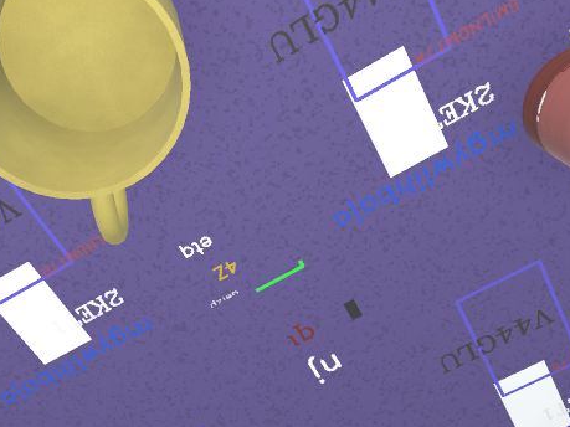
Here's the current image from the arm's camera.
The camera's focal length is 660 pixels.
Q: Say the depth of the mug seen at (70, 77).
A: ~30.8 centimetres
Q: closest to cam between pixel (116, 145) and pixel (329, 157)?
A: pixel (116, 145)
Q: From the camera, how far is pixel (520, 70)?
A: ~35.4 centimetres
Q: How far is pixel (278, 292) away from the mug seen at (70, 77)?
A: ~16.8 centimetres
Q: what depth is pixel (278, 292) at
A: ~38.5 centimetres
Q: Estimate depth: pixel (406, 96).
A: ~34.8 centimetres
